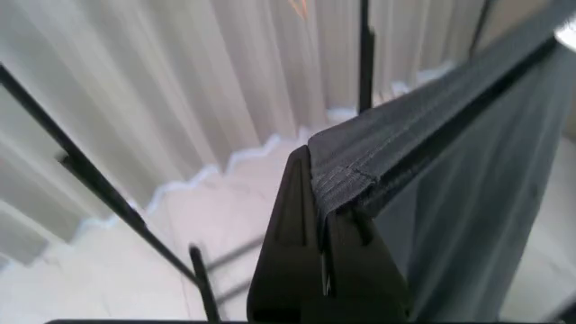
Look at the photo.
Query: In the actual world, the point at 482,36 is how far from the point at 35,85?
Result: 1.95 m
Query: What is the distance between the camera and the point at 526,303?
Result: 0.91 m
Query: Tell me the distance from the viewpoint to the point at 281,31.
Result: 1.19 m
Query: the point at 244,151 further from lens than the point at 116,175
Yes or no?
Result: yes
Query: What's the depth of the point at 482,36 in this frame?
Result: 1.48 m
